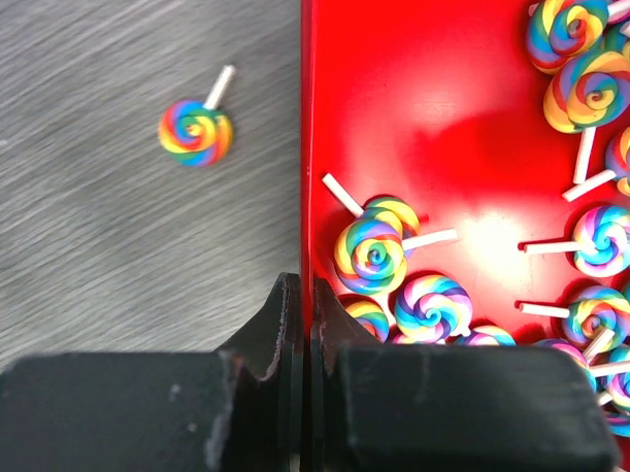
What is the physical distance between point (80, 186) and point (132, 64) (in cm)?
5.3

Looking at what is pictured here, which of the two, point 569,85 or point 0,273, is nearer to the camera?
point 569,85

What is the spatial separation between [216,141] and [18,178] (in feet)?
0.280

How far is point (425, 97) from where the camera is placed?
143 millimetres

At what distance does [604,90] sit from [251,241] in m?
0.136

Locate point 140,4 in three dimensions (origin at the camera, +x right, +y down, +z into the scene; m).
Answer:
(-0.064, -0.085, 0.147)

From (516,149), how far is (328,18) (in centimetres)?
8.2

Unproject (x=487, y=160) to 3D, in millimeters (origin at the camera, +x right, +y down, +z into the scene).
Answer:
(63, -28, 148)

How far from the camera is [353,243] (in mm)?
140

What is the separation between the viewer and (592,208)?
0.150 meters

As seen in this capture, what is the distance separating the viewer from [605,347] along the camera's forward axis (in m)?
0.153

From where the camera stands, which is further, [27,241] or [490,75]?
[27,241]

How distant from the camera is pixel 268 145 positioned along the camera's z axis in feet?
0.523

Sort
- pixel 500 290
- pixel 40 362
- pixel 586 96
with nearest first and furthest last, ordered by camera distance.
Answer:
pixel 40 362
pixel 586 96
pixel 500 290

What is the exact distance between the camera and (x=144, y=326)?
0.588 ft

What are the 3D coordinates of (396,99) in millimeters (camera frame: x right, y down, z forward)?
(29, -49, 143)

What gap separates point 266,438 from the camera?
57 mm

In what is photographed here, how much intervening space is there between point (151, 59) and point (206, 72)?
2.1cm

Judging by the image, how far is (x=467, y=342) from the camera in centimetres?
15.5

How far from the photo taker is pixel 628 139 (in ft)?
0.457

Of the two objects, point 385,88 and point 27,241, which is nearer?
point 385,88

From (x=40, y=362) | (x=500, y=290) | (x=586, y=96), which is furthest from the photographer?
(x=500, y=290)

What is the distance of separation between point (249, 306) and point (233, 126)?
76 millimetres
